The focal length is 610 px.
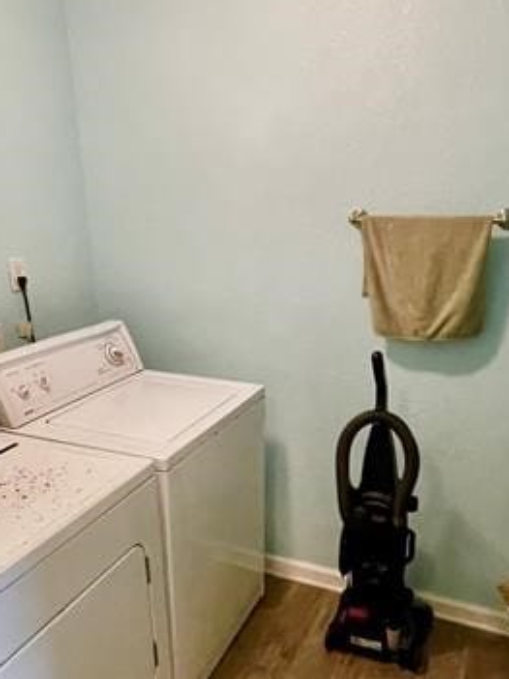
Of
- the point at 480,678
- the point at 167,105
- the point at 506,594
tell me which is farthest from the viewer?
the point at 167,105

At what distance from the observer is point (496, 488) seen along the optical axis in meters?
2.10

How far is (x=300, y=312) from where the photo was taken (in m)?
2.30

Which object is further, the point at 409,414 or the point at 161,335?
the point at 161,335

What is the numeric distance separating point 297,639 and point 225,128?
1891mm

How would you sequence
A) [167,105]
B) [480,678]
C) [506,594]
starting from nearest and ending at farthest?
[506,594] → [480,678] → [167,105]

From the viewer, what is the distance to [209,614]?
1913 millimetres

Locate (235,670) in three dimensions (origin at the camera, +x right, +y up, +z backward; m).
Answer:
(-0.07, -1.15, -2.01)

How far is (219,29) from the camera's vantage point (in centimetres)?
222

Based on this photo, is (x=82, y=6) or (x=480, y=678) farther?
(x=82, y=6)

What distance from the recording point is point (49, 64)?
2.39 meters

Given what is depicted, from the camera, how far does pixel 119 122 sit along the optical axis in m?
2.45

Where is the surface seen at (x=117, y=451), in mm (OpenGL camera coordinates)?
(-377, -317, -1658)

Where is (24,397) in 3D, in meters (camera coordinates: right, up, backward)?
(-0.73, -0.20, -1.94)

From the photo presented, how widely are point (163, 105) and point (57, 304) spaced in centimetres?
87

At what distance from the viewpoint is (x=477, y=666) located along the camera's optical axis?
200 centimetres

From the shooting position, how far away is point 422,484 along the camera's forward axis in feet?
7.23

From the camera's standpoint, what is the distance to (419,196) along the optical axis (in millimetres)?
2047

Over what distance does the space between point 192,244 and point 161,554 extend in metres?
1.24

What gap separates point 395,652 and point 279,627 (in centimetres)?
45

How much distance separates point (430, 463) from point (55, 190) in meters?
1.77

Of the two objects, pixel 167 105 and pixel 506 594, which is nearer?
pixel 506 594

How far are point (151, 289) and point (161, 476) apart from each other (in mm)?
1110
